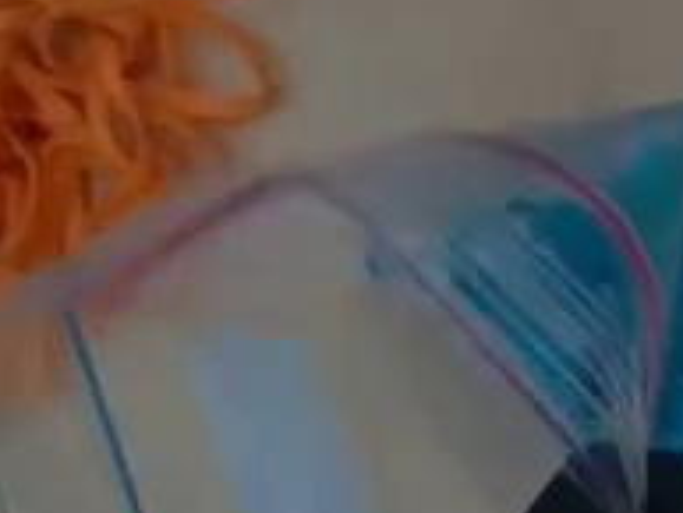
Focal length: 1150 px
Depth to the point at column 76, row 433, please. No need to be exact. About 35 centimeters
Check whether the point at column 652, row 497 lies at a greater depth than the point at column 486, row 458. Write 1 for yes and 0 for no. 0
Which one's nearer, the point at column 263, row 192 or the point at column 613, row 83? The point at column 613, row 83
